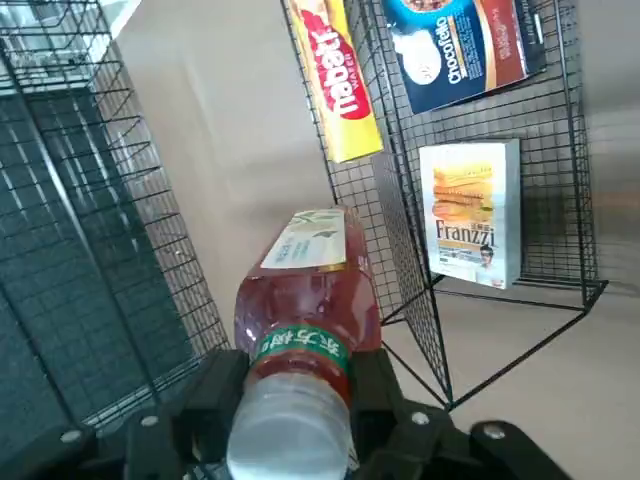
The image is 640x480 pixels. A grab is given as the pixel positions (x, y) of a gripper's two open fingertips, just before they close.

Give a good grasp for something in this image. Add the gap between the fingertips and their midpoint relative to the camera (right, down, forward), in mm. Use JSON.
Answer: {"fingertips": [[401, 326], [477, 317]], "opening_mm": 79, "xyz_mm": [91, 64, 313]}

